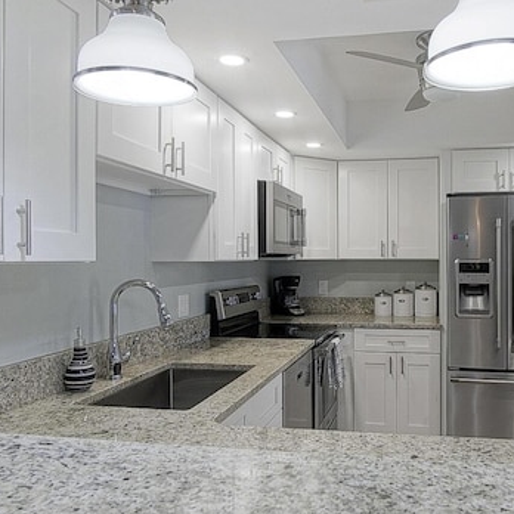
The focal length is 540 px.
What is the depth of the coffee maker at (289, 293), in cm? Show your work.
Edge pixels: (287, 275), (287, 315)
Physical span ≈ 33.8 cm
Span in pixels = 315 - 275 = 40 px
Distance from the camera = focal length * physical span / span in pixels = 540 * 33.8 / 40 = 456.3 cm
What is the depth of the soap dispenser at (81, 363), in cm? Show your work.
Edge pixels: (80, 329), (64, 390)
Physical span ≈ 22.4 cm
Span in pixels = sqrt((80 - 64)^2 + (390 - 329)^2) = 63 px
Distance from the camera = focal length * physical span / span in pixels = 540 * 22.4 / 63 = 192.0 cm
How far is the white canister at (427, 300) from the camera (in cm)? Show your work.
Edge pixels: (425, 282), (425, 319)
Physical span ≈ 29.5 cm
Span in pixels = 319 - 282 = 37 px
Distance from the camera = focal length * physical span / span in pixels = 540 * 29.5 / 37 = 430.5 cm
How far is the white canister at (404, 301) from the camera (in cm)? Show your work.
Edge pixels: (403, 287), (403, 318)
Physical span ≈ 25.6 cm
Span in pixels = 318 - 287 = 31 px
Distance from the camera = focal length * physical span / span in pixels = 540 * 25.6 / 31 = 445.9 cm
